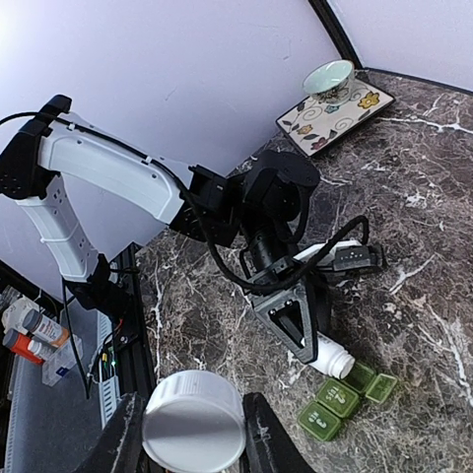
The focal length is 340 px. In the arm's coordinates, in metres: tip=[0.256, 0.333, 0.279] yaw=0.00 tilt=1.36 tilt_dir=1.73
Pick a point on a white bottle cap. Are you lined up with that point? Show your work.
White bottle cap: at (193, 423)
Spot straight below the gripper: (193, 408)
Gap right in the picture ≈ 0.009 m
Gap up in the picture ≈ -0.010 m
Picture right, in the arm's axes = (cos(yaw), sin(yaw)) = (cos(0.00), sin(0.00)) = (1.000, 0.000)
Picture up, in the arm's axes = (-sin(yaw), cos(yaw)) = (0.000, 1.000)
Move = gap right × picture right + gap up × picture up = 0.009 × (1.000, 0.000) + (-0.010) × (0.000, 1.000) = (0.009, -0.010) m
Goal = tip + move = (0.256, 0.333) + (0.009, -0.010) = (0.265, 0.323) m
Length of the move = √(0.009² + (-0.010)²) = 0.013 m
Lined up (within 0.02 m)? 0.013 < 0.02, so yes
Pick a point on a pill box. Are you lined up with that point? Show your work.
Pill box: at (348, 395)
Spot straight below the gripper: (193, 408)
Gap right in the picture ≈ 0.003 m
Gap up in the picture ≈ 0.075 m
Picture right, in the arm's axes = (cos(yaw), sin(yaw)) = (cos(0.00), sin(0.00)) = (1.000, 0.000)
Picture up, in the arm's axes = (-sin(yaw), cos(yaw)) = (0.000, 1.000)
Move = gap right × picture right + gap up × picture up = 0.003 × (1.000, 0.000) + 0.075 × (0.000, 1.000) = (0.003, 0.075) m
Goal = tip + move = (0.256, 0.333) + (0.003, 0.075) = (0.259, 0.408) m
Length of the move = √(0.003² + 0.075²) = 0.075 m
Lined up (within 0.02 m)? 0.075 ≥ 0.02, so no
